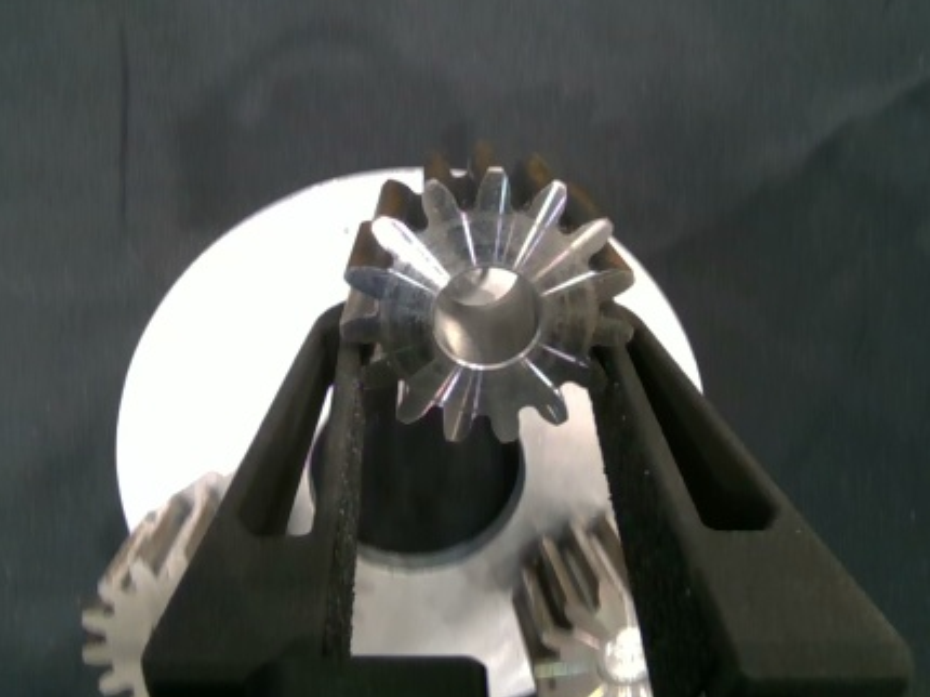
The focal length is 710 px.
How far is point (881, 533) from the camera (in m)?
0.180
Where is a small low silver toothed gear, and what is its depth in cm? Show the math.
Position in the image: (487, 297)
Opposite edges: (392, 262), (590, 350)
Size in the image = sqrt((590 - 392)**2 + (350 - 262)**2) = 217 px
Physical size ~ 3.1 cm
Distance from the camera = focal length * physical size / size in the image = 710 * 3.1 / 217 = 10.1 cm
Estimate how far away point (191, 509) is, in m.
0.157
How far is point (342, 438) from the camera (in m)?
0.090
